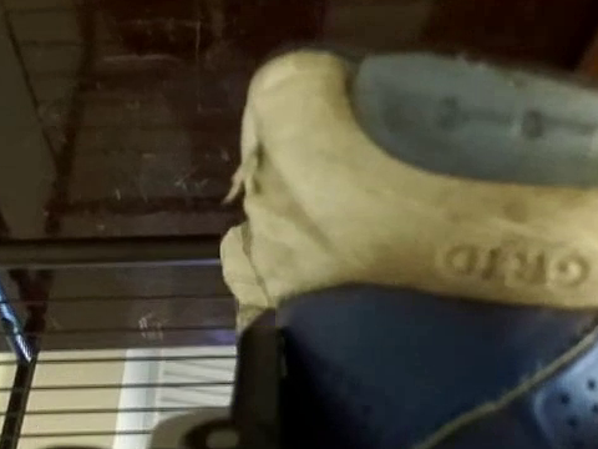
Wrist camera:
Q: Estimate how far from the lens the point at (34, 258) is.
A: Seen from the camera, the point at (34, 258) lies at a depth of 44.5 cm.
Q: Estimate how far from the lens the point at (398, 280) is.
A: Seen from the camera, the point at (398, 280) lies at a depth of 14.2 cm.
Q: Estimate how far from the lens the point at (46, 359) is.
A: Seen from the camera, the point at (46, 359) lies at a depth of 80.5 cm.
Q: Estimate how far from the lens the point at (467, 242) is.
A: Seen from the camera, the point at (467, 242) lies at a depth of 13.7 cm.
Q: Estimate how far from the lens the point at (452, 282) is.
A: Seen from the camera, the point at (452, 282) lies at a depth of 13.9 cm.
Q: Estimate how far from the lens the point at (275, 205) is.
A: Seen from the camera, the point at (275, 205) lies at a depth of 15.3 cm.
